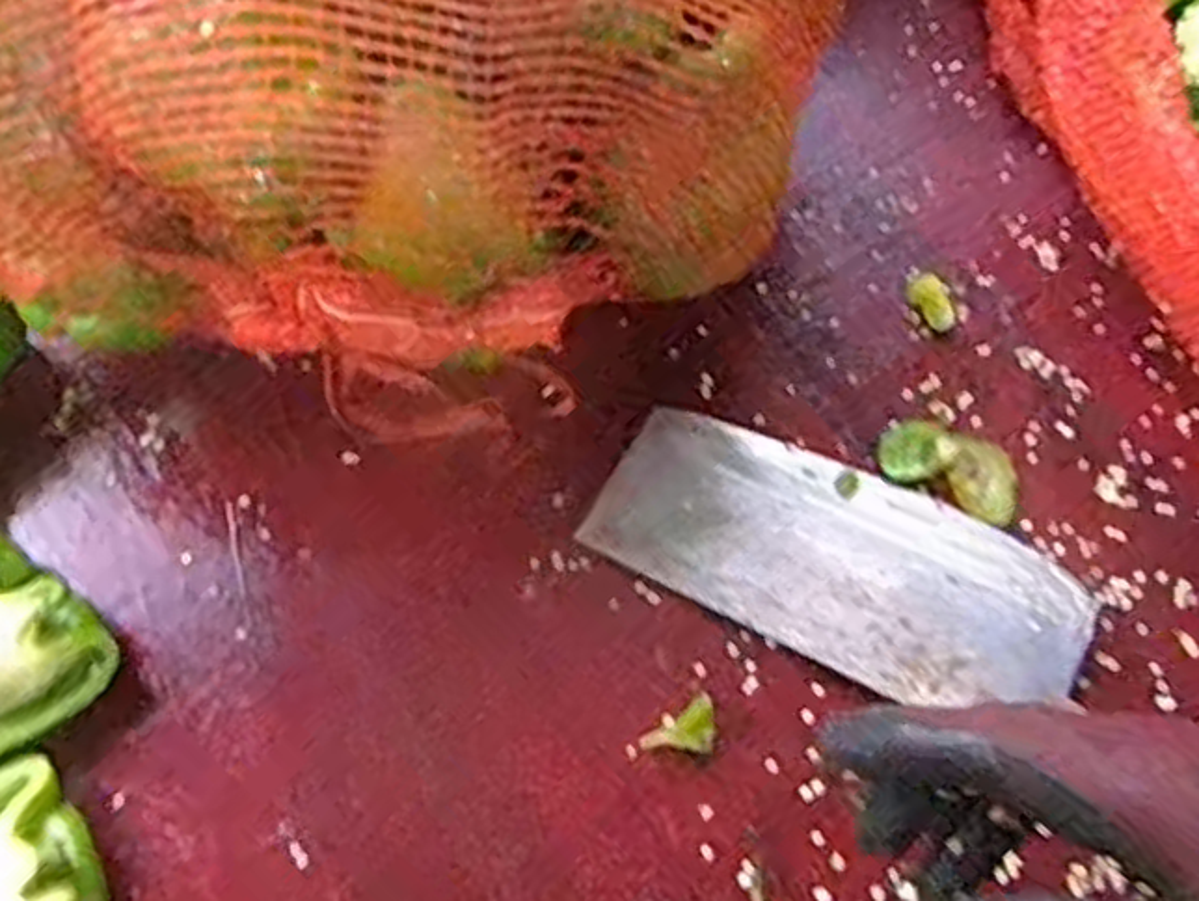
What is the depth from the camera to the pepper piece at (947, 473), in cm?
51.7
